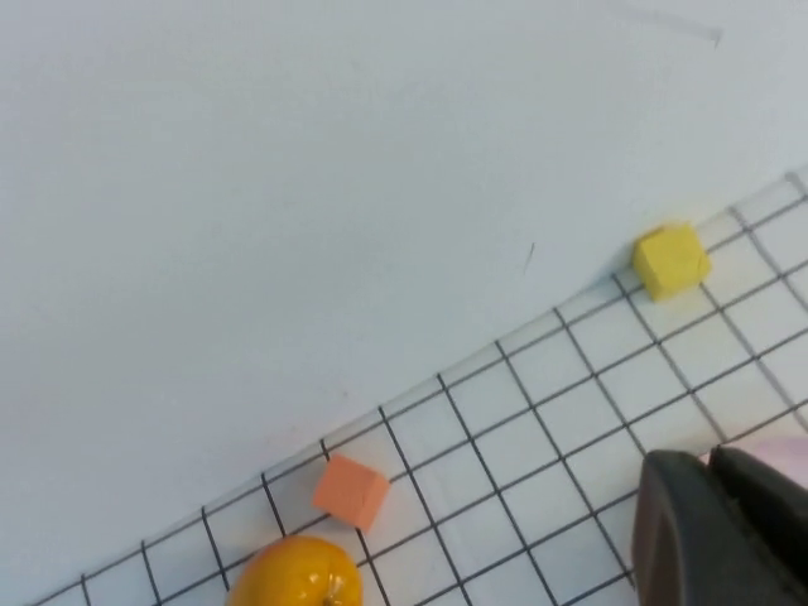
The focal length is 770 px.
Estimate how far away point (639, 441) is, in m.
0.532
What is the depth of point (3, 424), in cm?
35.9
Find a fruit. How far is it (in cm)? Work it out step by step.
Position in the image: (297, 573)
Edges: (244, 570), (359, 570)
Apparent size = 359 − 244 = 115 px
Physical size ≈ 7.2 cm
Distance from the camera = focal length × physical size ÷ apparent size = 770 × 7.2 ÷ 115 = 48.2 cm
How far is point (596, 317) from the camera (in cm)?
57.8
